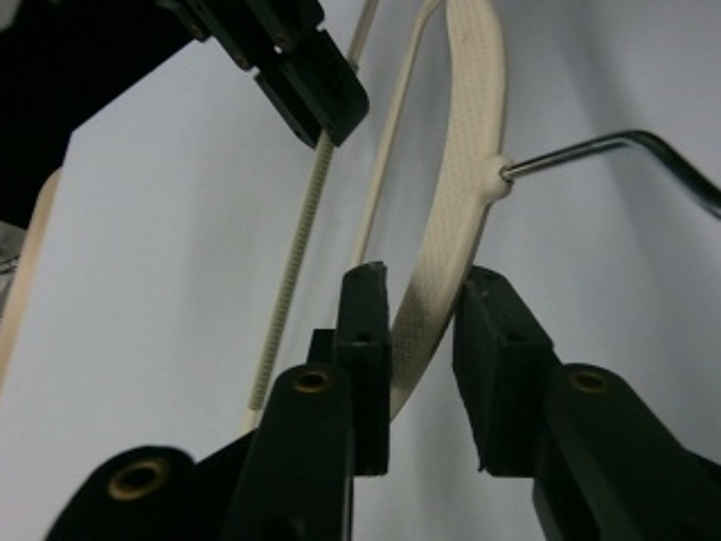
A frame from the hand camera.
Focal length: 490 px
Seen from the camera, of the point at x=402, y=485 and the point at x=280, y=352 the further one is the point at x=280, y=352.
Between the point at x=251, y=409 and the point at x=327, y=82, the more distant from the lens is the point at x=251, y=409.
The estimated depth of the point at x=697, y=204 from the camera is 6 inches.
